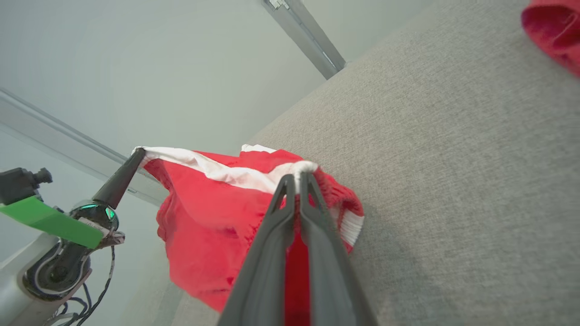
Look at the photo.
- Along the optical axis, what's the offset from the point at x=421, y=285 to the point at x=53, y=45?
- 20.0 in.
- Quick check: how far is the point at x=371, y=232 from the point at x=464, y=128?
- 3.5 in.
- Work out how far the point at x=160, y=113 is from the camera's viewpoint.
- 31.5 in.
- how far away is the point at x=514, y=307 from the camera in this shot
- 3.4 in.
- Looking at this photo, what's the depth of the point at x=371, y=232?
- 5.8 in.
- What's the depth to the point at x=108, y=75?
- 27.4 in.
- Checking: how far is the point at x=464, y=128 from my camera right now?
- 5.4 in.
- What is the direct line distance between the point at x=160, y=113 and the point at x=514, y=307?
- 36.9 in.
